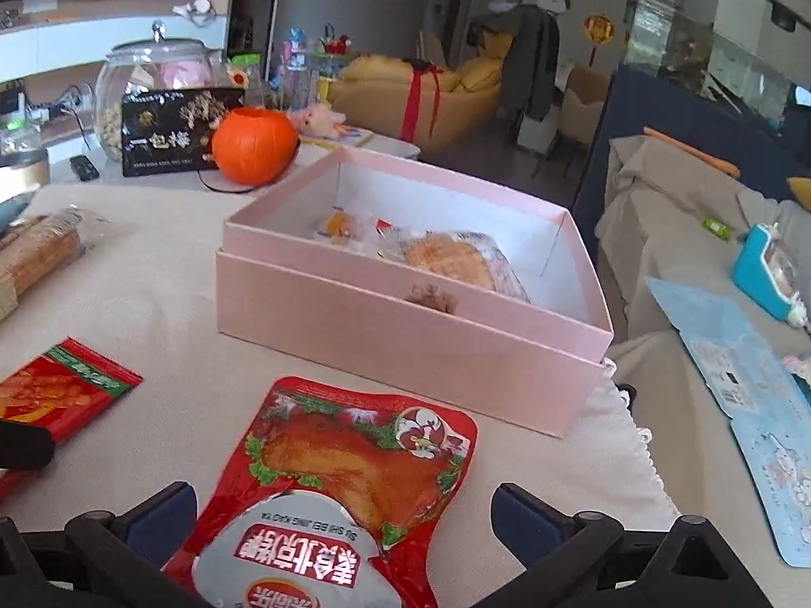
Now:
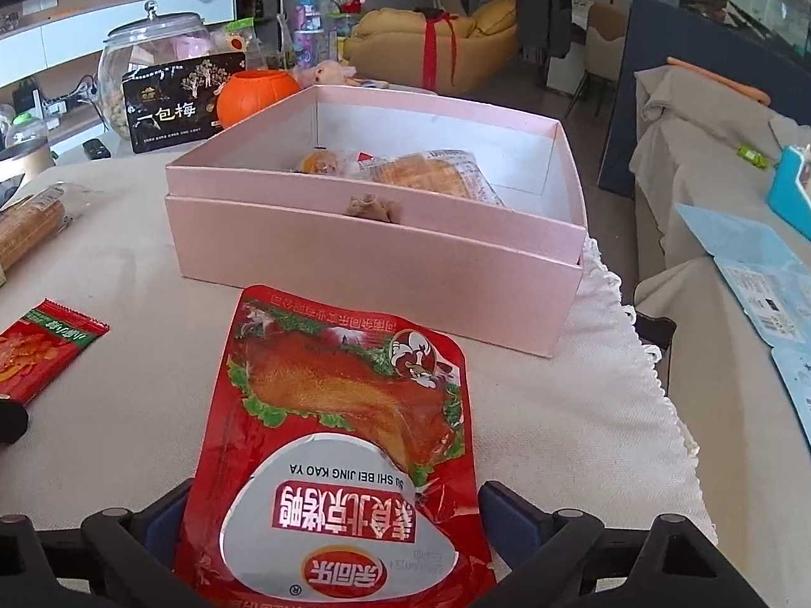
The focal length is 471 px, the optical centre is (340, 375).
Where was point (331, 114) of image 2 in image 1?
[351, 177]
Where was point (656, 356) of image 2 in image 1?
[647, 438]
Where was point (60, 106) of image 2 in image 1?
[42, 113]
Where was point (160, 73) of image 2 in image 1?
[160, 98]
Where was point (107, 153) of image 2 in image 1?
[95, 173]
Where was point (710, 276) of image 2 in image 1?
[675, 350]
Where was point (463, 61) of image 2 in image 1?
[444, 116]
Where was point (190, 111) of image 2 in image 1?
[185, 141]
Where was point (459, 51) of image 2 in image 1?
[441, 105]
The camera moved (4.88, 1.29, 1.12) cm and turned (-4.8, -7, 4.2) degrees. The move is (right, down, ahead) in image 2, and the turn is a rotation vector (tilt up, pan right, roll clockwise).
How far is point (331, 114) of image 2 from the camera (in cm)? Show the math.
In image 1: (351, 177)
Lens distortion: too large to triangulate
Depth ≈ 33.7 cm
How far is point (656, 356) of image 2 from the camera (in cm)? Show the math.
In image 1: (647, 438)
Lens distortion: too large to triangulate
Depth ≈ 19.2 cm
